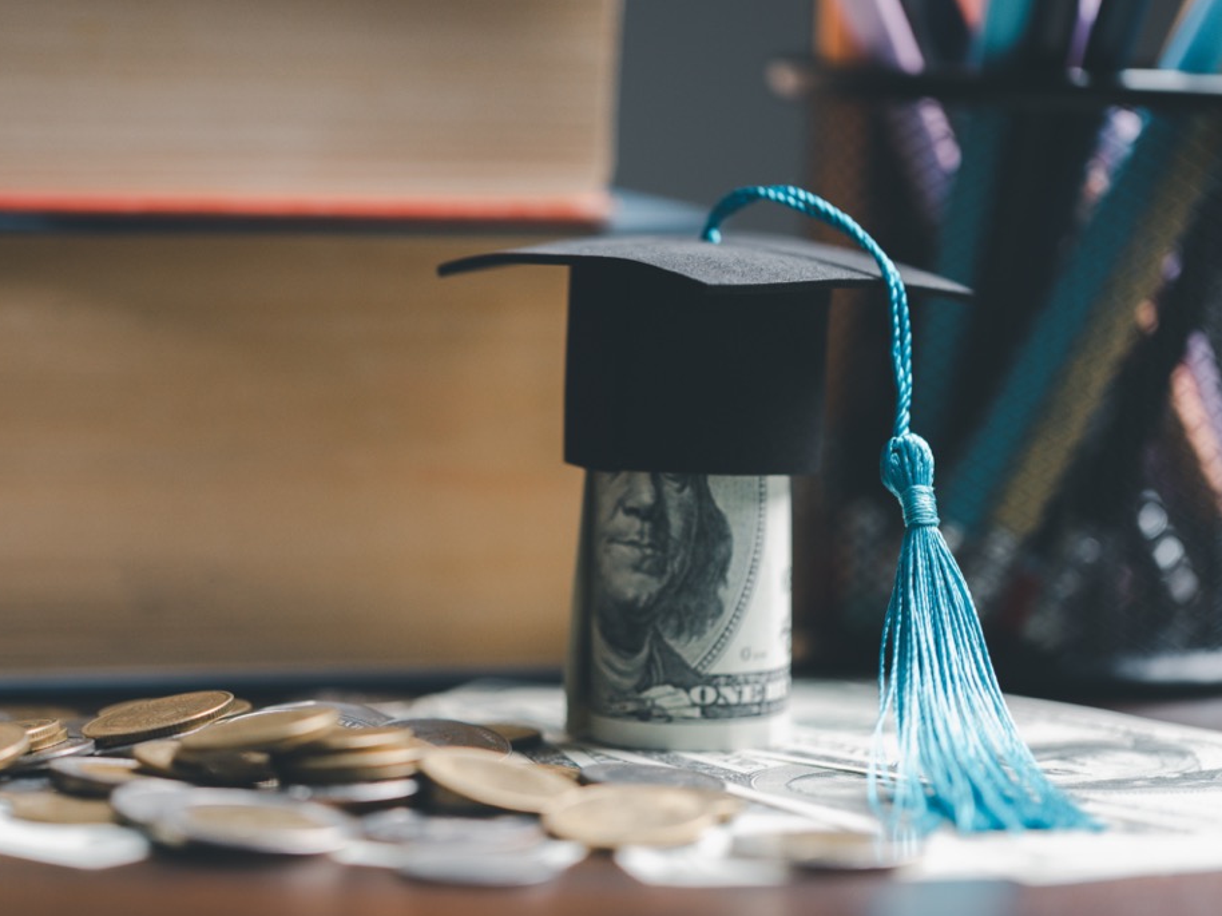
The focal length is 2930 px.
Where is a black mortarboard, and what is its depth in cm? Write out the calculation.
Position in the image: (699, 347)
Edges: (443, 274), (961, 289)
Apparent span = sqrt((961 - 443)^2 + (289 - 274)^2) = 518 px
Real span ≈ 8.2 cm
Distance = focal length * real span / apparent span = 2930 * 8.2 / 518 = 46.4 cm
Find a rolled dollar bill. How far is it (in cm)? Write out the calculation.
Position in the image: (681, 611)
Edges: (670, 749), (691, 475)
Apparent span = sqrt((691 - 670)^2 + (749 - 475)^2) = 275 px
Real span ≈ 4.4 cm
Distance = focal length * real span / apparent span = 2930 * 4.4 / 275 = 46.9 cm
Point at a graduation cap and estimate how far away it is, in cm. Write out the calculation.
Position in the image: (762, 413)
Edges: (639, 238), (1040, 824)
Apparent span = sqrt((1040 - 639)^2 + (824 - 238)^2) = 710 px
Real span ≈ 11.2 cm
Distance = focal length * real span / apparent span = 2930 * 11.2 / 710 = 46.2 cm
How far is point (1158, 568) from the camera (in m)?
0.514
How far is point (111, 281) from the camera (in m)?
0.504
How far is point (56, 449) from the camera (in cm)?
50.7
